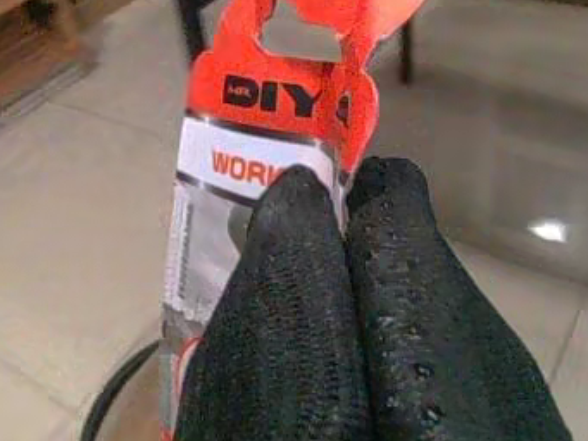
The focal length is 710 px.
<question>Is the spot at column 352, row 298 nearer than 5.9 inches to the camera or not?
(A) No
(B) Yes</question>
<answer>(B) Yes</answer>
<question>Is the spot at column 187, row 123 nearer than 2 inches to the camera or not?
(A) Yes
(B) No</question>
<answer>(B) No</answer>
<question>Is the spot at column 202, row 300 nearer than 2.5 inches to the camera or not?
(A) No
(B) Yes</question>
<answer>(A) No</answer>
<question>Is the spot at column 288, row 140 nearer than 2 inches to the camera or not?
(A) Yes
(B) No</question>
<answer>(B) No</answer>
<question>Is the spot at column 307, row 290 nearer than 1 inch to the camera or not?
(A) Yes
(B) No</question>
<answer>(B) No</answer>
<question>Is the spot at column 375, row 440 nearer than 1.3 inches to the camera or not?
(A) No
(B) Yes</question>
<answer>(A) No</answer>
